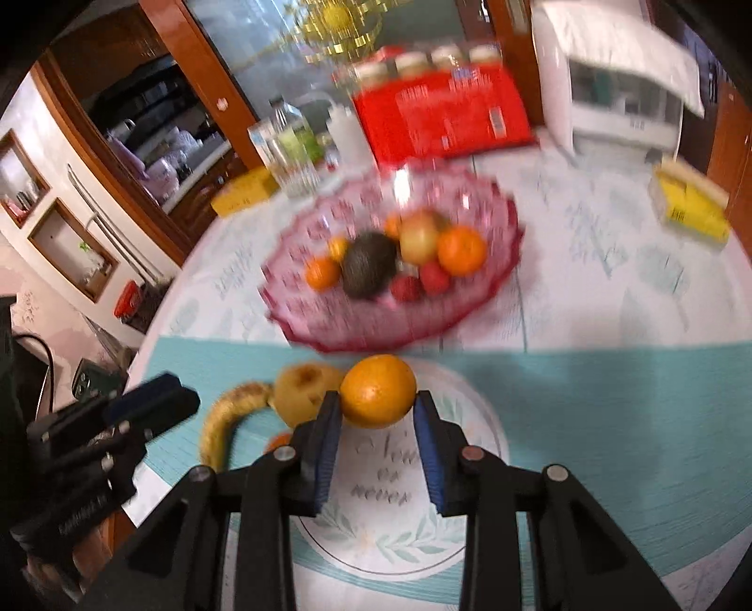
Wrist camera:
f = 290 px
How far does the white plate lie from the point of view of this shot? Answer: 0.194 metres
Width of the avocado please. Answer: 0.057 metres
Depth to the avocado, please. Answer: 0.288 metres
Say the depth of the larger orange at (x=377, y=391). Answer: 0.107 metres
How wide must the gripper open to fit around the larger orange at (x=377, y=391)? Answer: 0.031 metres
